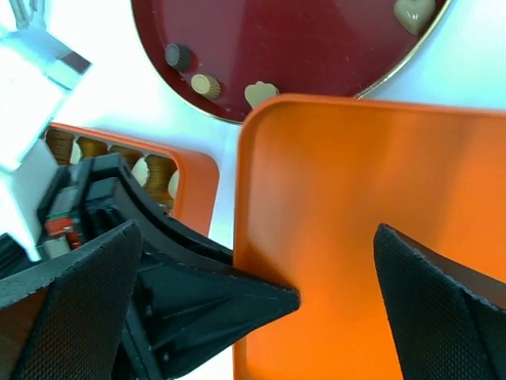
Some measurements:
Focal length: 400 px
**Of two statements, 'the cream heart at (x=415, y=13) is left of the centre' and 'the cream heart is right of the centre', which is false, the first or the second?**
the first

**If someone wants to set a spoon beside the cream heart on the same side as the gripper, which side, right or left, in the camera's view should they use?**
left

